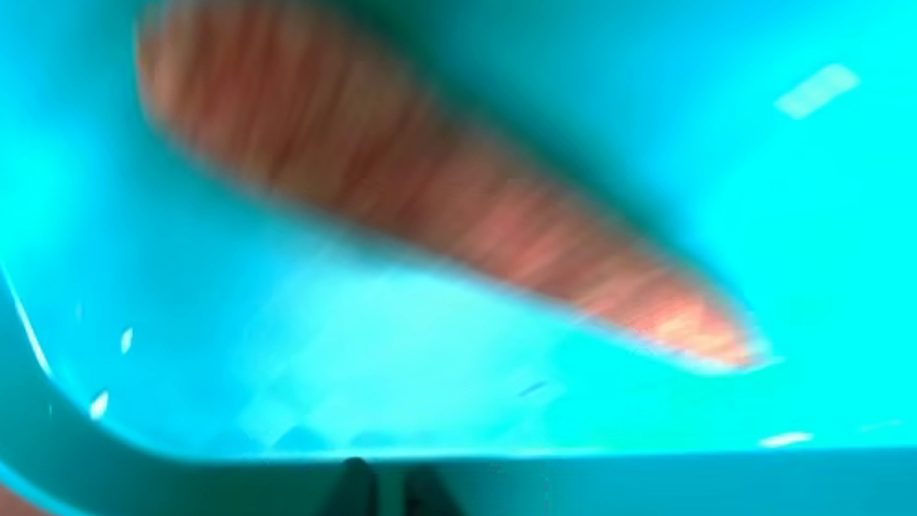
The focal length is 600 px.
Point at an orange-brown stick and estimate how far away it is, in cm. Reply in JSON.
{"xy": [277, 91], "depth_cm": 9.2}
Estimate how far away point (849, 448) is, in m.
0.143
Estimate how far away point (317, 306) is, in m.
0.124
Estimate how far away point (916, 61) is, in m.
0.098
